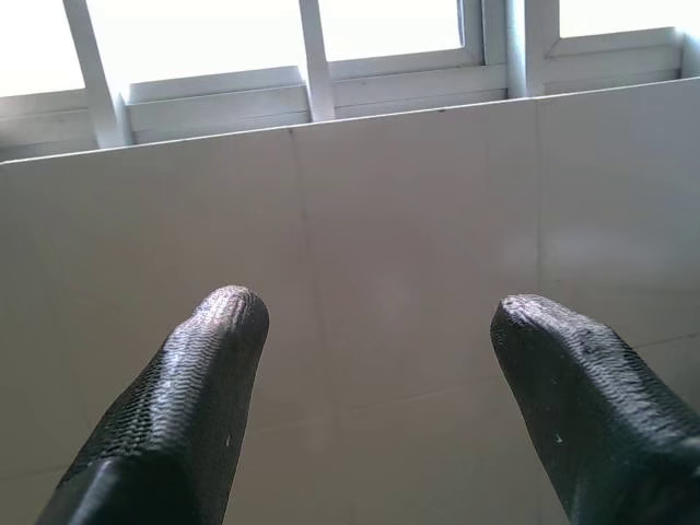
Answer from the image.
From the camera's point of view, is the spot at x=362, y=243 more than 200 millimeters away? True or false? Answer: true
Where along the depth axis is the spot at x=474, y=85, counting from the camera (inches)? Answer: It's 16.7 inches away.
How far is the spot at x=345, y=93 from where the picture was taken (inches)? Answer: Estimated at 16.0 inches.
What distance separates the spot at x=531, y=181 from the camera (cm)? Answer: Approximately 36.5 centimeters.
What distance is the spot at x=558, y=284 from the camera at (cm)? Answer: The depth is 39.3 centimeters.
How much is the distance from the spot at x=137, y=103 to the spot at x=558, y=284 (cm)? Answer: 39.9 centimeters or so.
